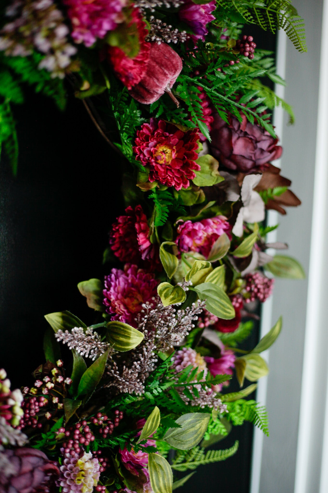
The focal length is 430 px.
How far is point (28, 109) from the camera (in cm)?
41.9
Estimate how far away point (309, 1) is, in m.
0.59
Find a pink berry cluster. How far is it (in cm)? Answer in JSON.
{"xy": [257, 287], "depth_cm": 55.1}
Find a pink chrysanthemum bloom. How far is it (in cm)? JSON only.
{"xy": [167, 152], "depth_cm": 40.6}
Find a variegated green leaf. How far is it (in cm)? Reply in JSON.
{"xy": [188, 430], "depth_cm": 41.4}
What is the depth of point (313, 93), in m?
0.62
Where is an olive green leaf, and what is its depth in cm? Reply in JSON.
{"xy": [92, 376], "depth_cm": 39.2}
